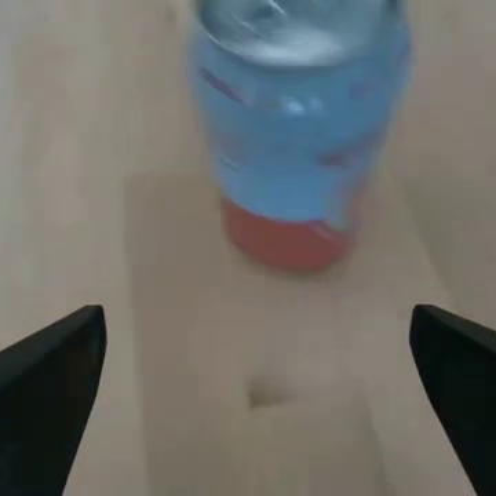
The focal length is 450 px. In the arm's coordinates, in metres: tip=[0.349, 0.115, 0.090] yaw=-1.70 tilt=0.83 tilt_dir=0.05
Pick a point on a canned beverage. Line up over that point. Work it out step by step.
Canned beverage: pixel (301, 61)
Where the gripper would land: (286, 382)
Gap right in the picture ≈ 0.015 m
Gap up in the picture ≈ 0.065 m
Picture right, in the arm's axes = (cos(yaw), sin(yaw)) = (cos(-1.70), sin(-1.70)) = (-0.129, -0.992)
Picture up, in the arm's axes = (-sin(yaw), cos(yaw)) = (0.992, -0.129)
Move = gap right · picture right + gap up · picture up = 0.015 · (-0.129, -0.992) + 0.065 · (0.992, -0.129) = (0.063, -0.023) m
New position = tip + move = (0.349, 0.115) + (0.063, -0.023) = (0.412, 0.092) m
Length of the move = √(0.063² + (-0.023)²) = 0.067 m
Lined up before the move (within 0.02 m)? 0.067 ≥ 0.02, so no
